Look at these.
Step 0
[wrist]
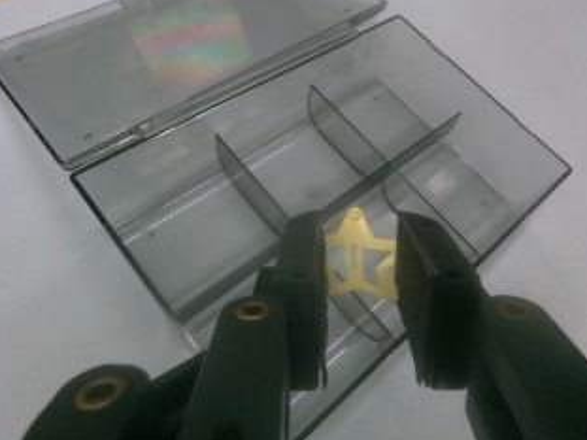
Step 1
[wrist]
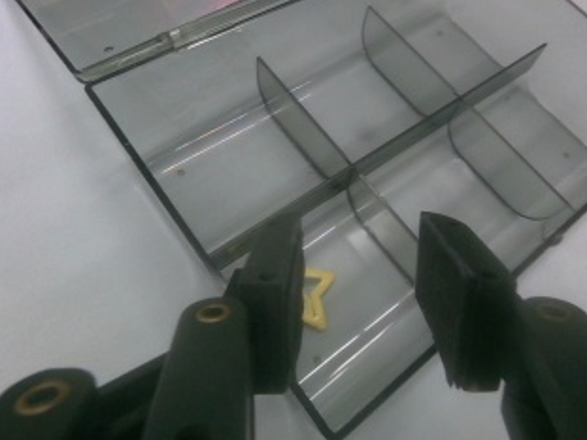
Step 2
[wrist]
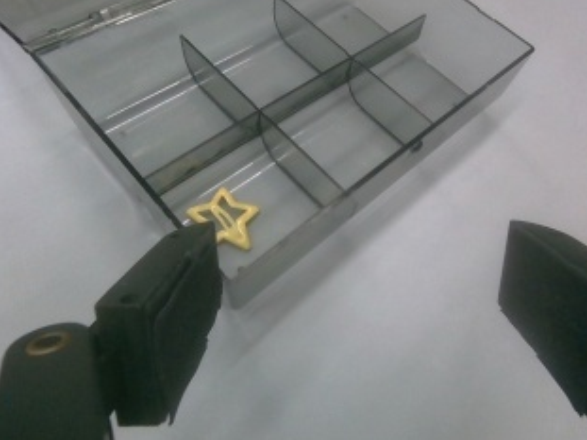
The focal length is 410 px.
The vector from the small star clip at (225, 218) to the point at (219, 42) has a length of eleven centimetres.
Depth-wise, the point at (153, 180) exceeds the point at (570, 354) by ten centimetres.
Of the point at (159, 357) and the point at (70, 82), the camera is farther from the point at (70, 82).
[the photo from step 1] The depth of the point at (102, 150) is seventeen centimetres.
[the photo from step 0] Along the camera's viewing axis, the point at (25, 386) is sixteen centimetres out.
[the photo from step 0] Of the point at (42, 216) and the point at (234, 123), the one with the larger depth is the point at (234, 123).
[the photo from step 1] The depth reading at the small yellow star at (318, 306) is fifteen centimetres.
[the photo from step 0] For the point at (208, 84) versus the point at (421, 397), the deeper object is the point at (208, 84).
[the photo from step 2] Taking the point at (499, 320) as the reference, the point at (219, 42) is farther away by six centimetres.
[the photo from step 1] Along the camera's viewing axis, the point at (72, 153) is seventeen centimetres out.
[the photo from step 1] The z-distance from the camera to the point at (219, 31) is fourteen centimetres.
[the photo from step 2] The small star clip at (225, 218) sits eighteen centimetres from the camera.
